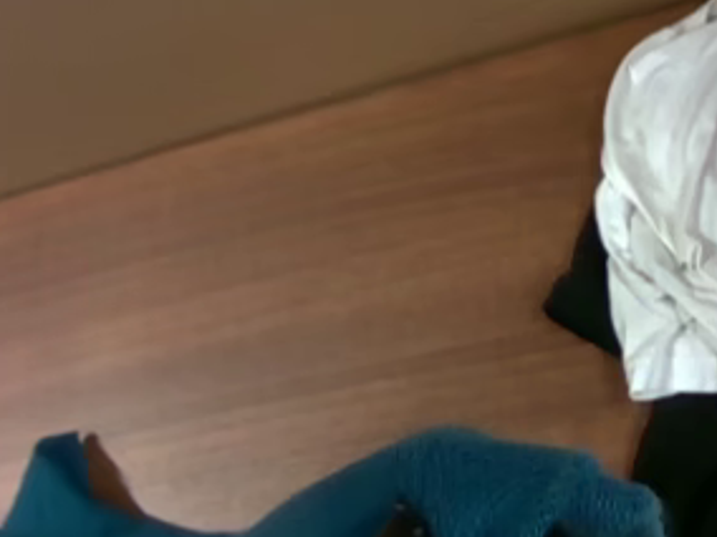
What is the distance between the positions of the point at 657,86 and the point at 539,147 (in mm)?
93

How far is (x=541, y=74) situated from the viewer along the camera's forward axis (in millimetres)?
597

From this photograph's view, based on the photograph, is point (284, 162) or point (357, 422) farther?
point (284, 162)

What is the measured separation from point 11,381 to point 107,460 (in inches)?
4.48

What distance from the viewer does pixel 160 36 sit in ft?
1.879

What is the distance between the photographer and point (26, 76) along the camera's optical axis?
1.967 feet

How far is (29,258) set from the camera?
709mm

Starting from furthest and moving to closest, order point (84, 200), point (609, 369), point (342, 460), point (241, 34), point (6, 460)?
point (84, 200)
point (6, 460)
point (241, 34)
point (342, 460)
point (609, 369)

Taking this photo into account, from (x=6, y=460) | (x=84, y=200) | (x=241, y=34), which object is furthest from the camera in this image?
(x=84, y=200)

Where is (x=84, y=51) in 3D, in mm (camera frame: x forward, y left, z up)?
(581, 182, 148)

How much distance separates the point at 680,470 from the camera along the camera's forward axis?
0.452 meters

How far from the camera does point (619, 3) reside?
1.898ft

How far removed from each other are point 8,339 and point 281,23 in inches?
12.95

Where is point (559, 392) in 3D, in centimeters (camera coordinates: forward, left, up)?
(50.4, -12.6, -7.7)

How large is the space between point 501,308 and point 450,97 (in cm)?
17.9

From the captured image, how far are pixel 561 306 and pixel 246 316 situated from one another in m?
0.229

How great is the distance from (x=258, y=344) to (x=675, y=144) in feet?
1.048

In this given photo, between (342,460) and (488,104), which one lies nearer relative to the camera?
(342,460)

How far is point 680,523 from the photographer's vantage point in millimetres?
441

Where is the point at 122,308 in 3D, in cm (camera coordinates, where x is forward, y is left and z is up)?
(65.5, 17.4, -2.9)

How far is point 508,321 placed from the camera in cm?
53.4

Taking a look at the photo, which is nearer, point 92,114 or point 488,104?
point 488,104

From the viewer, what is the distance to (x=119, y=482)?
0.597 m
